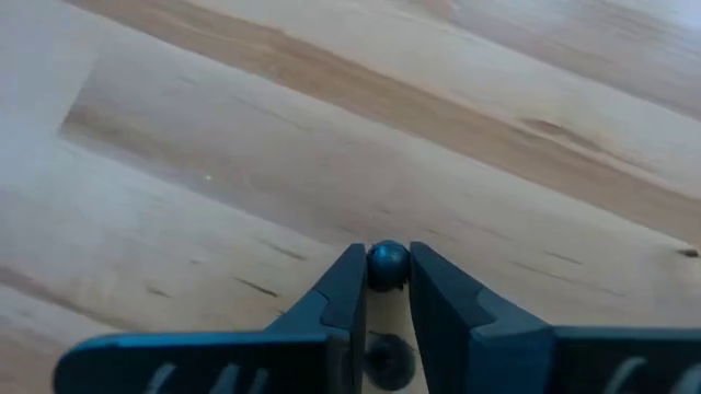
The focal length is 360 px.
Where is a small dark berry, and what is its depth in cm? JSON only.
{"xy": [386, 263], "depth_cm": 10.2}
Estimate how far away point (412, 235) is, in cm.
11.5
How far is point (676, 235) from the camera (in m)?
0.120
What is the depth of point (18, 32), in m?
0.123
